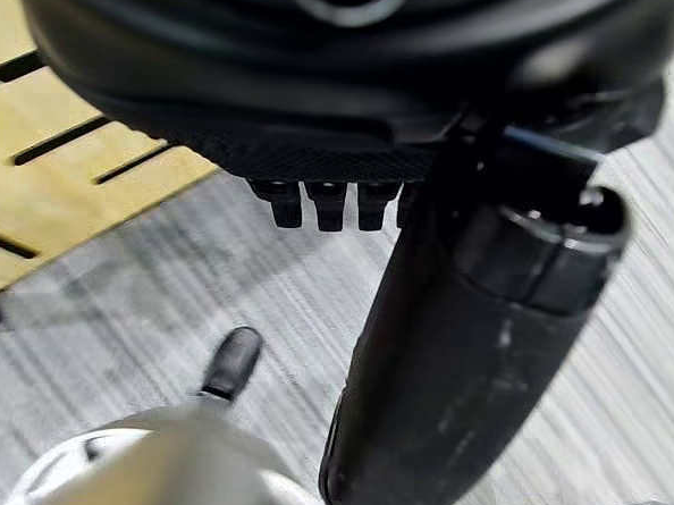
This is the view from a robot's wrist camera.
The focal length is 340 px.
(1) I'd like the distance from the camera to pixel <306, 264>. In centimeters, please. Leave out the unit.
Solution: 68
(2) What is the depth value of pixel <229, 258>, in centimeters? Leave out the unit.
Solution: 66
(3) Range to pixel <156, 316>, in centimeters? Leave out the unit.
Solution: 61
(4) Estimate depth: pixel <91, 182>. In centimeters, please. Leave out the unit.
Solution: 43
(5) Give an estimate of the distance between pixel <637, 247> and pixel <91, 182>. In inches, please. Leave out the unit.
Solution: 45
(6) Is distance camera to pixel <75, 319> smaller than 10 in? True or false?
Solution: false
